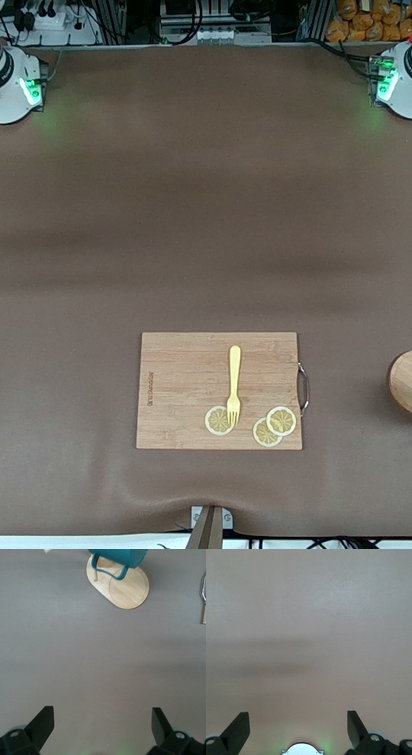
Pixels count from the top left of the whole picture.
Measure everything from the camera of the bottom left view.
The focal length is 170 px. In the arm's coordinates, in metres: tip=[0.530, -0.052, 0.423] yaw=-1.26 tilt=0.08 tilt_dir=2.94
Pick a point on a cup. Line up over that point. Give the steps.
Cup: at (118, 555)
Spot straight below the gripper: (115, 652)
Offset right in the image ≈ 0.015 m
Offset up in the image ≈ 0.211 m
Image right, in the arm's axes = (cos(yaw), sin(yaw)) = (cos(-1.26), sin(-1.26)) = (0.306, -0.952)
Image up, in the arm's axes = (-sin(yaw), cos(yaw)) = (0.952, 0.306)
Move = offset right × image right + offset up × image up = 0.015 × (0.306, -0.952) + 0.211 × (0.952, 0.306) = (0.205, 0.050) m
Goal = tip + move = (0.530, -0.052) + (0.205, 0.050) = (0.735, -0.002) m
Length of the move = √(0.205² + 0.050²) = 0.211 m
Lined up to begin with (within 0.02 m)? 0.211 ≥ 0.02, so no
